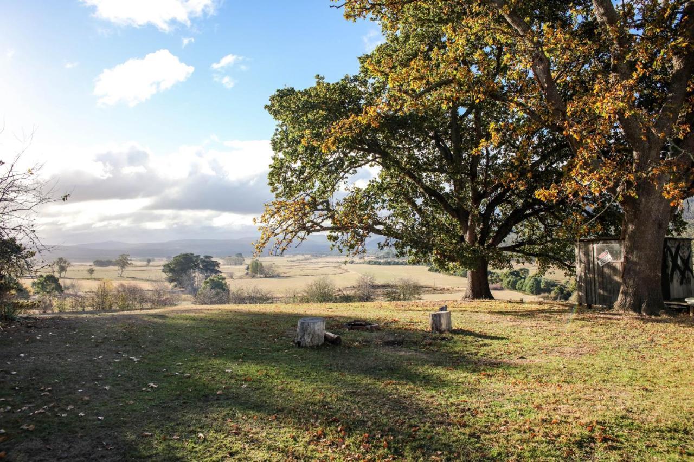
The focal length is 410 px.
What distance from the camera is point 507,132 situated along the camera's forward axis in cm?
1802

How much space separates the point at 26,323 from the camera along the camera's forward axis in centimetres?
1058

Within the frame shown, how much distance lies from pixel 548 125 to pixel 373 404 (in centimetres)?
1208

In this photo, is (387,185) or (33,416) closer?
(33,416)

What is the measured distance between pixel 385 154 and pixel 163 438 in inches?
587

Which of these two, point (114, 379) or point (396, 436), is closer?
point (396, 436)

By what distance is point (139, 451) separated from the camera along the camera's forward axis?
4703mm

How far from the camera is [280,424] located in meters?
5.46

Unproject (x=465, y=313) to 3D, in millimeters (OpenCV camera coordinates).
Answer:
(4384, 3050, 15172)

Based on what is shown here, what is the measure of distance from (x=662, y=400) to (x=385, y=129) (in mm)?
13661

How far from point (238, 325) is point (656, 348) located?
10886 mm

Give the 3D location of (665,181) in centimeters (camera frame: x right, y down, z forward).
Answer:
(1012, -157, 1302)

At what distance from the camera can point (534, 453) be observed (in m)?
4.83

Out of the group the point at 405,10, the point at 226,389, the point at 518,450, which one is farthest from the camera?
the point at 405,10

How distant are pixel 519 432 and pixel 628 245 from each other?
37.9 ft

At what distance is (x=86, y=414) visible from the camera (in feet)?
18.3

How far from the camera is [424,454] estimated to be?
187 inches

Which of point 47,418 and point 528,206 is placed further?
point 528,206

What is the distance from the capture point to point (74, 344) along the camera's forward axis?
29.6 feet

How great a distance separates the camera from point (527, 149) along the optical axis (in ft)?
52.2

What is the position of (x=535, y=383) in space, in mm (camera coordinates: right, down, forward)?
(3297, 2676, 7176)

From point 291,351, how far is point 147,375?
121 inches

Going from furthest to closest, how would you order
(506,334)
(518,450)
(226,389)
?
(506,334) > (226,389) > (518,450)
